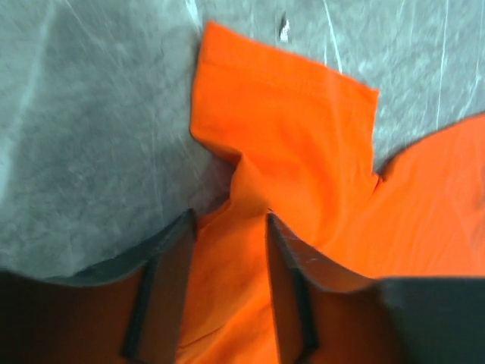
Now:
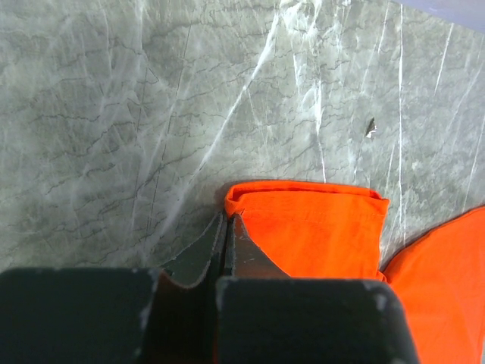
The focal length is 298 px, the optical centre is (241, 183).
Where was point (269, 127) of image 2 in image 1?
[120, 46]
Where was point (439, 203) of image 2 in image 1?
[405, 107]
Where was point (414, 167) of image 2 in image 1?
[361, 70]
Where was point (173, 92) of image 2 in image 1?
out of view
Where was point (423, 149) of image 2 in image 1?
[369, 44]
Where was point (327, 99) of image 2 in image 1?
out of view
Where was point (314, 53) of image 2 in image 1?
out of view
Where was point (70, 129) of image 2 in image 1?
out of view
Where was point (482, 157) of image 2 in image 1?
[452, 45]
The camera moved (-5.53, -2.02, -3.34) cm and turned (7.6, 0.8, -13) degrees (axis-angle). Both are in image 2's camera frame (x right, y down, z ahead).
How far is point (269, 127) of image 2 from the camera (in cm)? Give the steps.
Same point in image 1: (120, 46)
Lens distortion: small
Without the rotation = (120, 46) rotated by (-7.6, -0.8, 13) degrees = (150, 68)
Shift in x = 150 - 269 = -119 px
Pixels from centre = 150 - 241 = -91 px
Depth = (focal length * move right - pixels from centre * move ahead) / shift = (298 * (-5.53) - (-91) * (-3.34)) / (-119) = (-1647.94 - 303.94) / (-119) = -1951.88 / (-119) = 16.4 cm
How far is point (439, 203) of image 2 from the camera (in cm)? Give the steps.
Same point in image 1: (405, 107)
Lens distortion: small
Without the rotation = (405, 107) rotated by (-7.6, -0.8, 13) degrees = (405, 185)
Shift in x = 405 - 439 = -34 px
Pixels from centre = 405 - 241 = 164 px
Depth = (focal length * move right - pixels from centre * move ahead) / shift = (298 * (-5.53) - 164 * (-3.34)) / (-34) = (-1647.94 - (-547.76)) / (-34) = -1100.18 / (-34) = 32.4 cm
